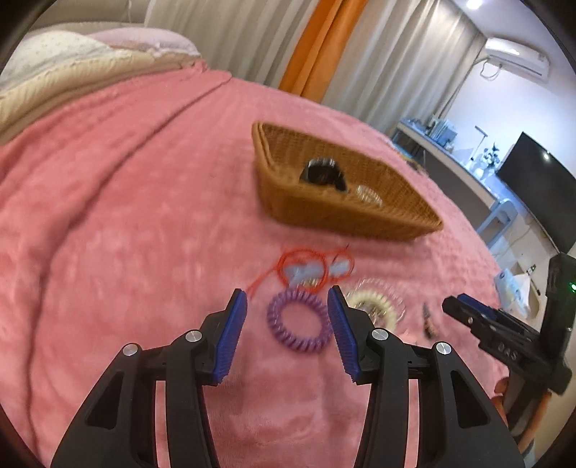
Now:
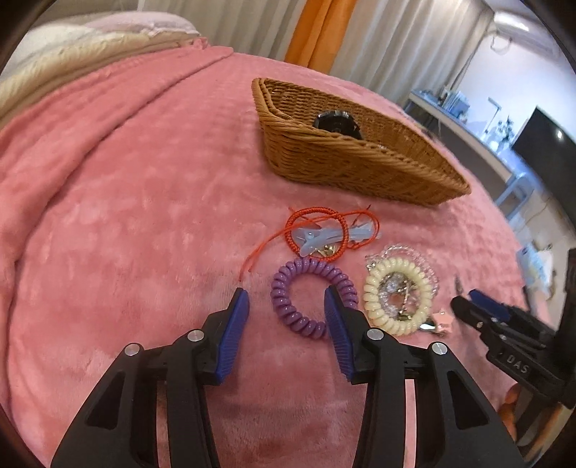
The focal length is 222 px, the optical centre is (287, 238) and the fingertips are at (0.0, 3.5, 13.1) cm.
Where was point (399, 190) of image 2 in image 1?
[376, 230]
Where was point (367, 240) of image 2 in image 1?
[343, 275]
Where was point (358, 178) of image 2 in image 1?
[339, 221]
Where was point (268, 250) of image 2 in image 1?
[264, 283]
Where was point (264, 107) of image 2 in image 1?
[263, 160]
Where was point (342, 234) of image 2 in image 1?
[323, 271]
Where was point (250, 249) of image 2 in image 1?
[250, 281]
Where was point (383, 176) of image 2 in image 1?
[361, 220]
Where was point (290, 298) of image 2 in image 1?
[282, 319]
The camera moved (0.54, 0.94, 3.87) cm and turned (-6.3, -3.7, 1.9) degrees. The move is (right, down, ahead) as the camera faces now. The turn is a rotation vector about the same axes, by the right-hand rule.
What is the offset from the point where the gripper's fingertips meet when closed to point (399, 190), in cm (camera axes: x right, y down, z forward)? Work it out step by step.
In image 1: (376, 230)
Lens distortion: too large to triangulate
Depth: about 21.5 cm
Right of the camera: about 12.0 cm
Down from the camera: about -5.2 cm
From the fingertips = (right, down, depth) - fingertips = (12.0, -5.2, 21.5) - (0.0, 3.5, 13.1) = (12.0, -8.7, 8.4) cm
If I closed now, would that point be between the fingertips? no
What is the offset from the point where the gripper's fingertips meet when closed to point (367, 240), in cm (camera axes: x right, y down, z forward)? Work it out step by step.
In image 1: (343, 275)
Lens distortion: small
With the camera's turn undone = (343, 275) rotated by (6.3, 3.7, -1.9) degrees = (359, 249)
Disparity in y = 249 - 240 = 9 px, too small to triangulate
Depth: about 16.9 cm
Right of the camera: about 6.3 cm
Down from the camera: about 0.2 cm
From the fingertips = (right, down, depth) - fingertips = (6.3, 0.2, 16.9) - (0.0, 3.5, 13.1) = (6.3, -3.3, 3.8) cm
If I closed now, would that point be between the fingertips? no
